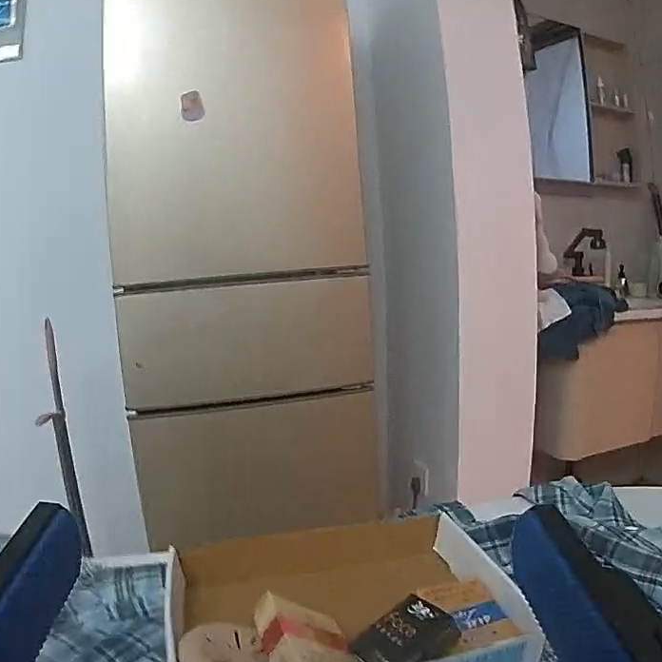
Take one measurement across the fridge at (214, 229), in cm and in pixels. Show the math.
True span: about 50.9 cm
Edge pixels: (109, 238), (361, 217)
Span in the image = sqrt((361 - 109)^2 + (238 - 217)^2) = 253 px
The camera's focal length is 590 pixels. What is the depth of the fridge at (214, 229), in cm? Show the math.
Depth = focal length * true span / span in the image = 590 * 50.9 / 253 = 118.7 cm
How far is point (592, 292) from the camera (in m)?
1.42
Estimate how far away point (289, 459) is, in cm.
121.4
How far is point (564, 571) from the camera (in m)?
0.09
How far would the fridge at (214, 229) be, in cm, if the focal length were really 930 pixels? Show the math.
Depth = focal length * true span / span in the image = 930 * 50.9 / 253 = 187.1 cm
